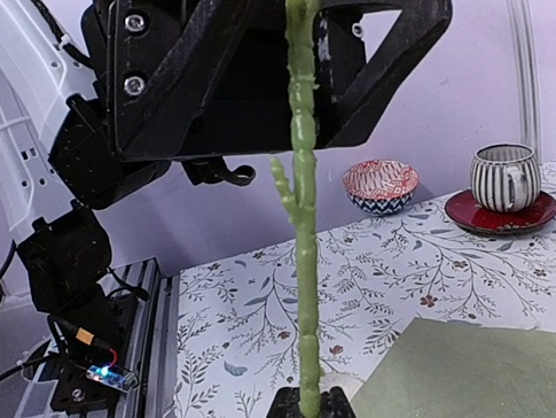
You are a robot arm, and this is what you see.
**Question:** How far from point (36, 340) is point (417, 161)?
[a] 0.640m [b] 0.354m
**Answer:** a

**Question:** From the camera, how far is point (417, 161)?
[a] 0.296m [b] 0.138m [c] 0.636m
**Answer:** c

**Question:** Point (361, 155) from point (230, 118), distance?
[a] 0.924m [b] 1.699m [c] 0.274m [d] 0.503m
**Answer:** d

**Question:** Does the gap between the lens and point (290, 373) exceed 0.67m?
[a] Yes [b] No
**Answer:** b

